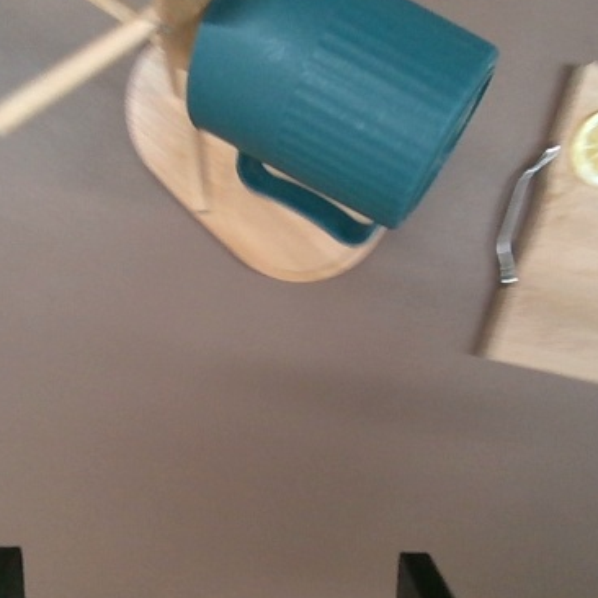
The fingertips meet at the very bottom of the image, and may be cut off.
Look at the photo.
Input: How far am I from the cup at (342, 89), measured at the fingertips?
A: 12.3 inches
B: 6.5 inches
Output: B
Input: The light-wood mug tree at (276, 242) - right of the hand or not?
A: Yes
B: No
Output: A
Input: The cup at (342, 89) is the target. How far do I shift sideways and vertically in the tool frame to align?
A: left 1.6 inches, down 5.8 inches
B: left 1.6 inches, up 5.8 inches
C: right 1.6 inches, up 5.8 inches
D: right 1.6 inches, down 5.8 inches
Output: C
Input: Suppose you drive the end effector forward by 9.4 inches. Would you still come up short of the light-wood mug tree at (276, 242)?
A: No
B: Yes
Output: B
